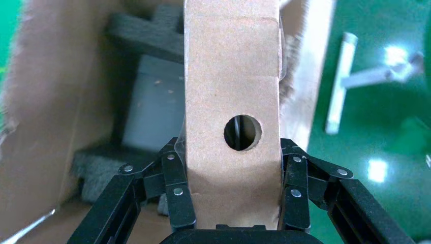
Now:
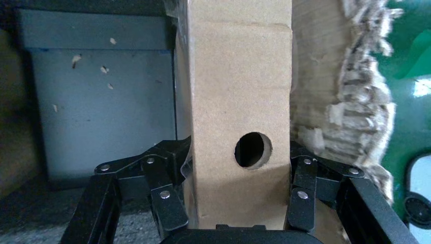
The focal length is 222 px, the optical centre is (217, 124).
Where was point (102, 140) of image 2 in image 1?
[156, 130]
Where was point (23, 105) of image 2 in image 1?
[123, 99]
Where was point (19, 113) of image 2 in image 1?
[120, 103]
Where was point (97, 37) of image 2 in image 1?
[173, 74]
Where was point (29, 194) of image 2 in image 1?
[109, 148]
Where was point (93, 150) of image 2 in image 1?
[149, 134]
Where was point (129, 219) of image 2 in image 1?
hidden
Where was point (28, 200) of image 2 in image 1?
[110, 150]
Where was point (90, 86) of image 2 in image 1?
[160, 98]
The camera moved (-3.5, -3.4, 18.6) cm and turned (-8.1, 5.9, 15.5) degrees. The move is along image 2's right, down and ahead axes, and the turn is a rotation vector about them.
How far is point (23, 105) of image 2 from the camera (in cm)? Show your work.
Match in image 1: (123, 99)
Lens distortion: small
Corrected for the turn = (123, 99) rotated by (8.1, -5.9, -15.5) degrees = (85, 96)
Parallax in x = 85 − 23 = 62 px
Pixels from centre = 85 − 217 = -132 px
Depth = (focal length × move right − pixels from centre × move ahead) ÷ parallax = (222 × (-3.5) − (-132) × 18.6) ÷ 62 = (-777 − (-2455.2)) ÷ 62 = 1678.2 ÷ 62 = 27.1 cm
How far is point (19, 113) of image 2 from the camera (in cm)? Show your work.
Match in image 1: (120, 103)
Lens distortion: small
Corrected for the turn = (120, 103) rotated by (8.1, -5.9, -15.5) degrees = (83, 101)
Parallax in x = 83 − 19 = 64 px
Pixels from centre = 83 − 217 = -134 px
Depth = (focal length × move right − pixels from centre × move ahead) ÷ parallax = (222 × (-3.5) − (-134) × 18.6) ÷ 64 = (-777 − (-2492.4)) ÷ 64 = 1715.4 ÷ 64 = 26.8 cm
